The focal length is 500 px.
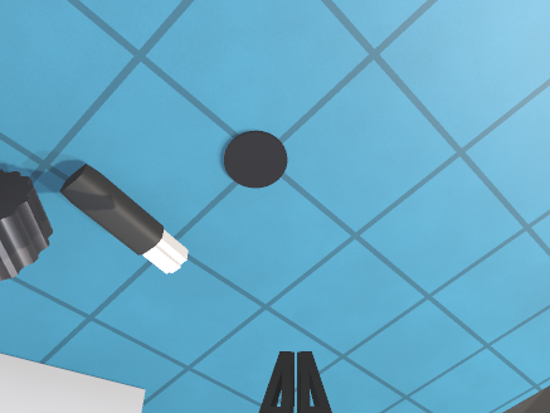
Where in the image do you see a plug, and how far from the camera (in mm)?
(123, 218), 193 mm

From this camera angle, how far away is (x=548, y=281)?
245mm

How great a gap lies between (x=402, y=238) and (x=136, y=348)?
14.1cm

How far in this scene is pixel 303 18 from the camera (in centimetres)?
16.7

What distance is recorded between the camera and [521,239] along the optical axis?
0.228m

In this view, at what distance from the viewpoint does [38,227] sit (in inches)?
6.94

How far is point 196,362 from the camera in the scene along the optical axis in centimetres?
26.0

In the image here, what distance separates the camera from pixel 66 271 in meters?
0.221

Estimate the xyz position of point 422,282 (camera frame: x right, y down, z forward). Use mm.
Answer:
(72, 37, 239)

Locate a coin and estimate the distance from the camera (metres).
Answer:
(256, 159), 0.194 metres

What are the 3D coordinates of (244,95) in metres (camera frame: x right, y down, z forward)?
(-0.011, -0.041, 0.181)

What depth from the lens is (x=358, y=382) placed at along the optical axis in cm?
27.9

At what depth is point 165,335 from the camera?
0.813ft
